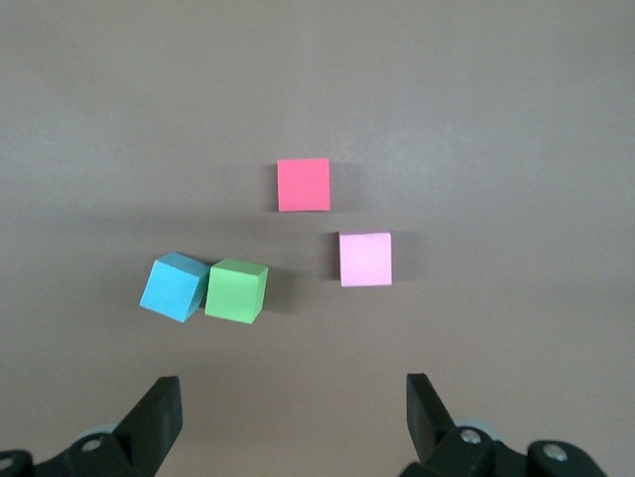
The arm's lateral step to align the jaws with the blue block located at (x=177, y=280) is 6 inches left.
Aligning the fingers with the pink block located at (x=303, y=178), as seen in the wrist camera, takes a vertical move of 4 inches up.
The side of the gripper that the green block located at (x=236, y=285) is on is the left.
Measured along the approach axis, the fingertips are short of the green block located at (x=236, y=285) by 11 inches.
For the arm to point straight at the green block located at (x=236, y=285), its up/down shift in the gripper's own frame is 1 inch down.
